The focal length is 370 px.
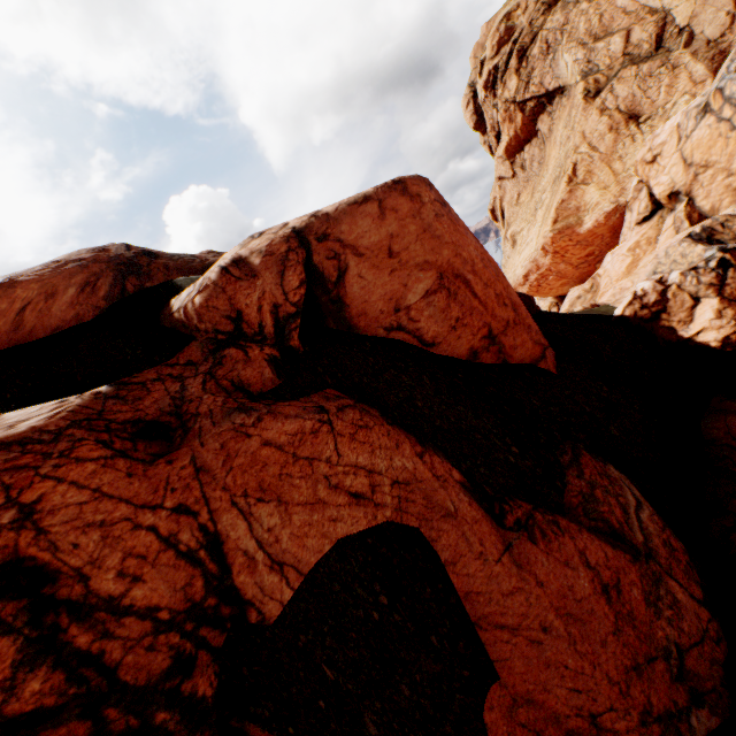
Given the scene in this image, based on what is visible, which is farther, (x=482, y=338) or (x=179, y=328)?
(x=482, y=338)

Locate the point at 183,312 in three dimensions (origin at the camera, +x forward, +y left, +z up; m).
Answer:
(6.18, 3.10, 0.94)

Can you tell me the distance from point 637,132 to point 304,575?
1218 inches

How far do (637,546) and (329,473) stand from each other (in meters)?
4.44

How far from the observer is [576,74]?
26297 mm

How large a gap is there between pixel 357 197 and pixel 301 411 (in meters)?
4.55

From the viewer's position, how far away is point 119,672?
3227 mm

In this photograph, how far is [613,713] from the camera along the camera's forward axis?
4047mm

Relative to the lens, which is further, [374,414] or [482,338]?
[482,338]

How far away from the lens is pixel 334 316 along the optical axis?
22.0ft

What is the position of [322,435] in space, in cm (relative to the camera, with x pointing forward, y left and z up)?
(503, 62, -92)

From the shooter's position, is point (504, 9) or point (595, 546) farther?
point (504, 9)

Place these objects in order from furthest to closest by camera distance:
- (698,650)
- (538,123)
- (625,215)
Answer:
(538,123) → (625,215) → (698,650)

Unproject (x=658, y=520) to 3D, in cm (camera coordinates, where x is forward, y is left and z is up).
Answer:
(555, -438, -230)

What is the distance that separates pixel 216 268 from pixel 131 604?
4.72 m

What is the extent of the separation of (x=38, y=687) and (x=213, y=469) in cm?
217

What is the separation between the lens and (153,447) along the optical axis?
4719 mm

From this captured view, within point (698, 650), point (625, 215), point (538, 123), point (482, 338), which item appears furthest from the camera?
point (538, 123)

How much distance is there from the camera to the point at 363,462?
16.4ft

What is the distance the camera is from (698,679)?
4.52m

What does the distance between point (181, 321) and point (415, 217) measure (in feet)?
15.4

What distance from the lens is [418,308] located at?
6.73 metres

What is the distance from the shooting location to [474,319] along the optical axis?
6.93 meters
